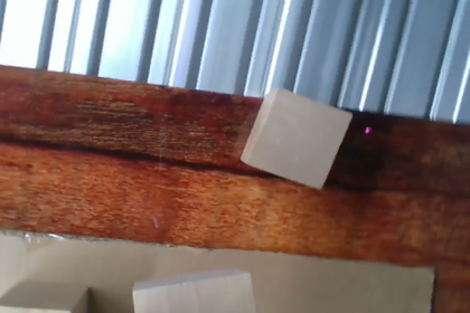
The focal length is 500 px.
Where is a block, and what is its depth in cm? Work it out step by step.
Pixel: (299, 129)
Endpoints: (281, 176), (310, 100)
Size in the image = √((310 - 281)² + (176 - 100)²) = 81 px
Real size ≈ 5.8 cm
Depth = focal length · real size / size in the image = 500 · 5.8 / 81 = 35.8 cm
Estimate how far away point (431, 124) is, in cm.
42.6
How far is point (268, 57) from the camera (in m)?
0.41
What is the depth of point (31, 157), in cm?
41.6
